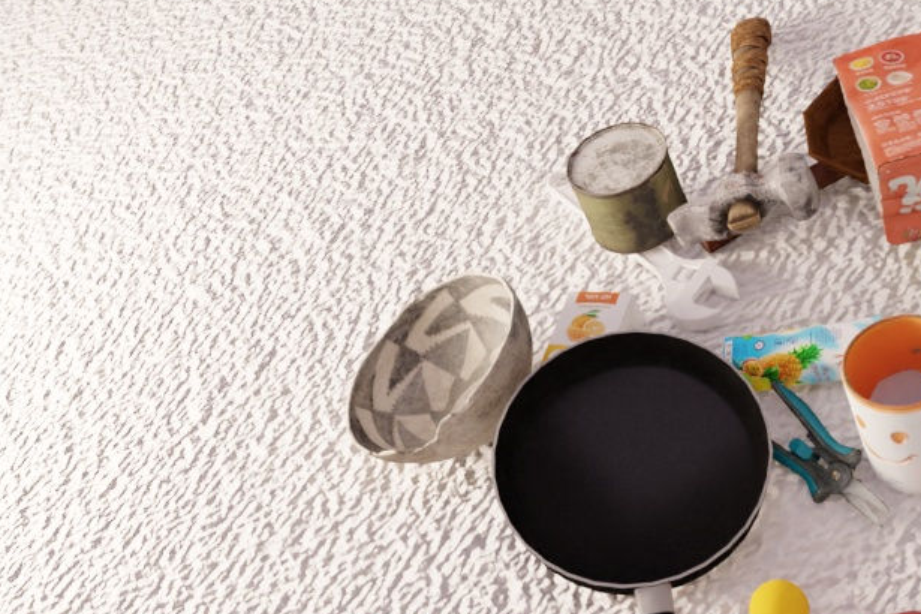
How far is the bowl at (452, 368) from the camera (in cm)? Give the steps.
Edge pixels: (442, 283), (442, 461)
Physical size across the view: about 14.4 cm
Size in pixels = 461 - 283 = 178 px
Focal length: about 1370 px
Depth = focal length * physical size / size in pixels = 1370 * 14.4 / 178 = 110.8 cm
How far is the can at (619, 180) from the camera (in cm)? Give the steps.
Edge pixels: (604, 128), (649, 250)
Physical size across the view: about 11.2 cm
Size in pixels = sqrt((649 - 604)^2 + (250 - 128)^2) = 130 px
Depth = focal length * physical size / size in pixels = 1370 * 11.2 / 130 = 118.0 cm
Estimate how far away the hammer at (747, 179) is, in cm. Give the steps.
Edge pixels: (743, 20), (743, 233)
Physical size across the view: about 19.0 cm
Size in pixels = 233 - 20 = 213 px
Depth = focal length * physical size / size in pixels = 1370 * 19.0 / 213 = 122.2 cm
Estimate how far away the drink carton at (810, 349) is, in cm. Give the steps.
Edge pixels: (724, 341), (878, 320)
Physical size across the view: about 11.9 cm
Size in pixels = sqrt((878 - 724)^2 + (341 - 320)^2) = 155 px
Depth = focal length * physical size / size in pixels = 1370 * 11.9 / 155 = 105.2 cm
